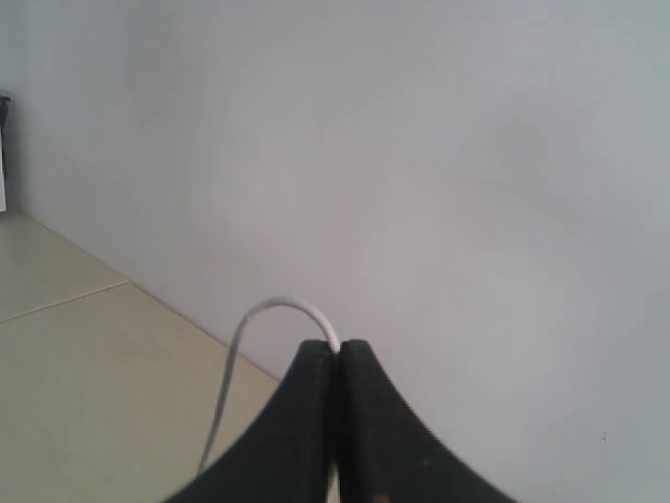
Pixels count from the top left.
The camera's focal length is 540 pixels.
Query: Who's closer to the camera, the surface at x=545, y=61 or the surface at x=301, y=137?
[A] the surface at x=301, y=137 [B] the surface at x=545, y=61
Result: [B] the surface at x=545, y=61
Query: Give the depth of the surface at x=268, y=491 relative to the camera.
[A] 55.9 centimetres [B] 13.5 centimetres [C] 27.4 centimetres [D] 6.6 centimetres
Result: [D] 6.6 centimetres
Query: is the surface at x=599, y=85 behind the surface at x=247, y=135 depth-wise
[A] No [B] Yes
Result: [A] No
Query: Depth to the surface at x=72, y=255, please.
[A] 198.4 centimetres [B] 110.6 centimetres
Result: [B] 110.6 centimetres
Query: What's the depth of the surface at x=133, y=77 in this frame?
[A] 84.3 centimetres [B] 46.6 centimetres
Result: [A] 84.3 centimetres
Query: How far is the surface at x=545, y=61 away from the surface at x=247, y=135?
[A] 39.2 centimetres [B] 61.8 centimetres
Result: [A] 39.2 centimetres
